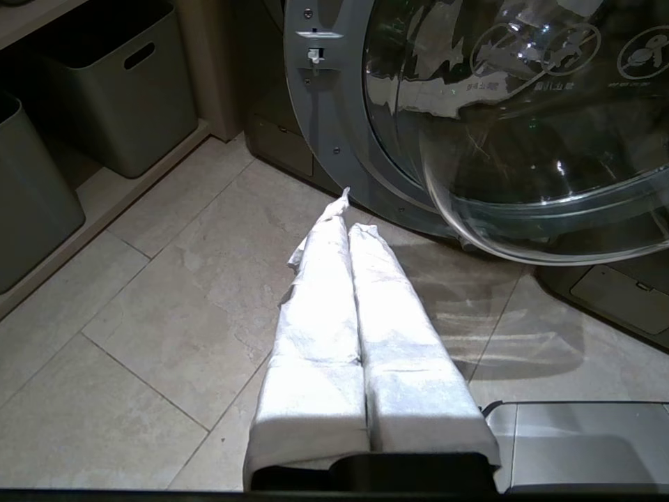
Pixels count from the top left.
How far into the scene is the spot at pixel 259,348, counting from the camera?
About 89.0 cm from the camera.
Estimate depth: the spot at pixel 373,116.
Looks like 50.0 cm.
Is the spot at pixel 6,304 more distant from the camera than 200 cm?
No
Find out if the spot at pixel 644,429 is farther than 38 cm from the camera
Yes
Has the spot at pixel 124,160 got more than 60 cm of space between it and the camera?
Yes
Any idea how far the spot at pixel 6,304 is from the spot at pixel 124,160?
I'd say 39.1 cm.
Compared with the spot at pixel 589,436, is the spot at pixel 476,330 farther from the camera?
Yes
